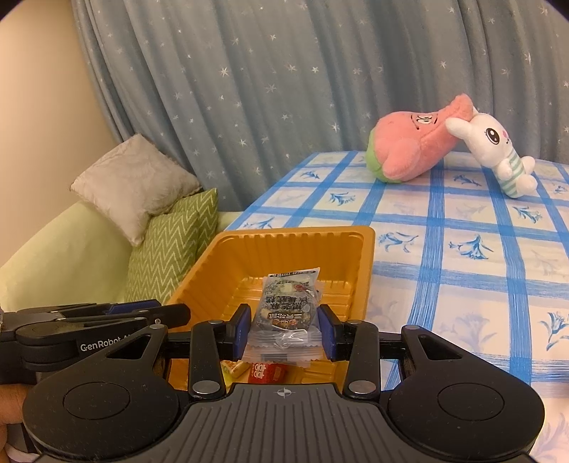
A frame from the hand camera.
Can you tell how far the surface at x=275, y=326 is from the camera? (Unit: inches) 5.2 in.
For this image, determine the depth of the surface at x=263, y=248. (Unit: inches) 13.6 in.
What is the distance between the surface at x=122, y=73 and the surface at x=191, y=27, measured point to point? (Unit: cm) 48.2 cm.
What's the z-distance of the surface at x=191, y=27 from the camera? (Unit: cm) 62.6 cm.
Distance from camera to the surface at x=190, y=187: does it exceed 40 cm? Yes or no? Yes.
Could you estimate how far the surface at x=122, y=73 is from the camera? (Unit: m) 0.852 m.
